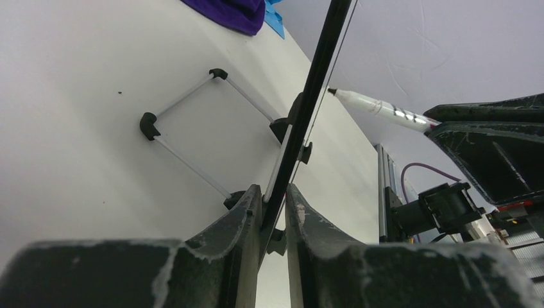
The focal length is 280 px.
[request] Which one is more distant from the lens: the spot at (458, 38) or the spot at (166, 205)?
A. the spot at (458, 38)
B. the spot at (166, 205)
[reply] A
[request] Which one is more distant from the lens: the spot at (440, 169) or the spot at (448, 194)?
A. the spot at (440, 169)
B. the spot at (448, 194)
[reply] A
[request] Which one is more distant from the lens: the spot at (129, 106) or the spot at (339, 185)?
A. the spot at (129, 106)
B. the spot at (339, 185)
[reply] B
[request] Please report the distance between the lens and the spot at (124, 59).
A. 16.3 cm
B. 25.0 cm
C. 10.6 cm
D. 38.3 cm
[reply] B
[request] Estimate the true distance between the spot at (166, 205) and the spot at (124, 59).
A. 7.3 cm
B. 3.7 cm
C. 14.1 cm
D. 27.5 cm
[reply] C
